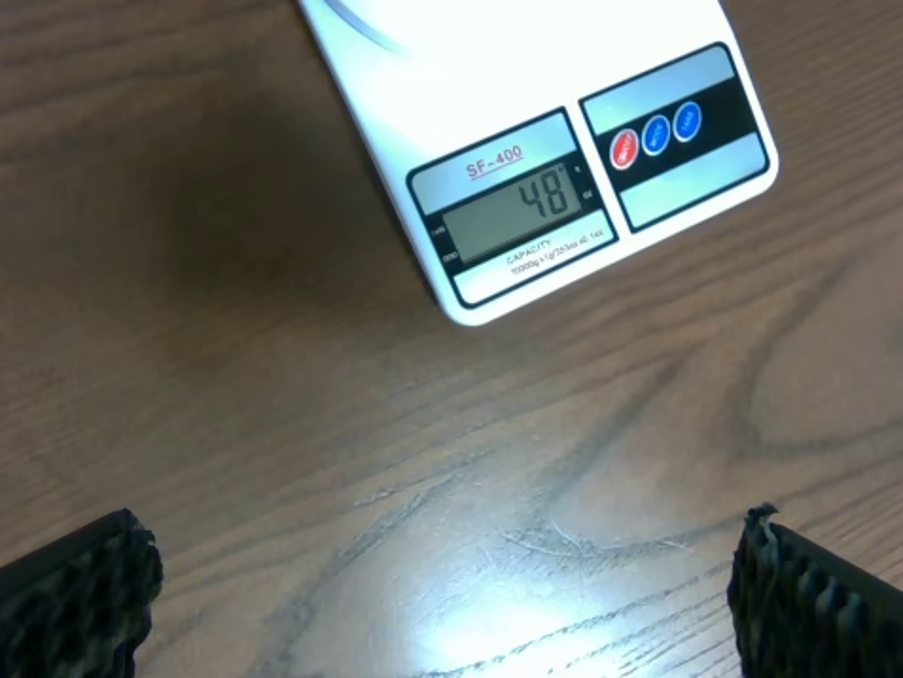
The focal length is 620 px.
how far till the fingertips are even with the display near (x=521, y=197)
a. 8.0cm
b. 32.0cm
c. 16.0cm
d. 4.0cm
c

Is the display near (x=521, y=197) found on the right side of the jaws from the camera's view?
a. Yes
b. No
a

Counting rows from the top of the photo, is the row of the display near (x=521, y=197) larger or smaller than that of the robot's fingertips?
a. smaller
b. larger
a

